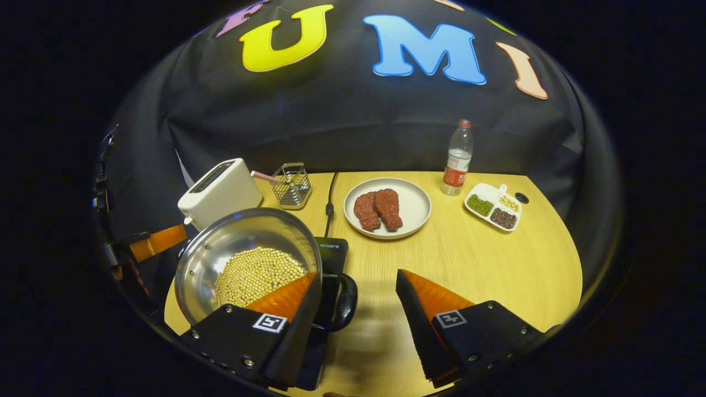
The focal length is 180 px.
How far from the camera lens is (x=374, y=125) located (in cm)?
47.5

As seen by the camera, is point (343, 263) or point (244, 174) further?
point (244, 174)

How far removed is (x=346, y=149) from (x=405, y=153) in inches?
7.46

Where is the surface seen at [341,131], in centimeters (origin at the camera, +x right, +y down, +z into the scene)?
(-3.9, -24.5, 49.5)

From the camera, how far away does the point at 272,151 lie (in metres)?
0.542

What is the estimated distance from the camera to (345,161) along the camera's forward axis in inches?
22.56

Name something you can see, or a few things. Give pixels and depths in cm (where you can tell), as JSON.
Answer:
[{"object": "pot", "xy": [248, 259], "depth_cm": 22.5}, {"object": "induction cooktop", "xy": [331, 251], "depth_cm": 28.3}, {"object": "wire rack", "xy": [291, 184]}]

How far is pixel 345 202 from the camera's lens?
42.1 centimetres

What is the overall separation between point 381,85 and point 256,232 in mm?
501

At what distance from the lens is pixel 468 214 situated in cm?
37.9

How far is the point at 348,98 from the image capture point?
42.0 cm

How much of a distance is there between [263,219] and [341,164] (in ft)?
1.297

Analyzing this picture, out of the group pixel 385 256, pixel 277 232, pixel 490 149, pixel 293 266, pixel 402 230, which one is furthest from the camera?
pixel 490 149

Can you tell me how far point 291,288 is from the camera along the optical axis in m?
0.112

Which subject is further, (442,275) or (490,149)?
(490,149)

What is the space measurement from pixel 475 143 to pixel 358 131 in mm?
382

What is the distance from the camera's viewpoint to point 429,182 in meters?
0.505

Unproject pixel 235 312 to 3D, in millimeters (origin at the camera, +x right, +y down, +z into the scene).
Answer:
(-64, 68, 61)
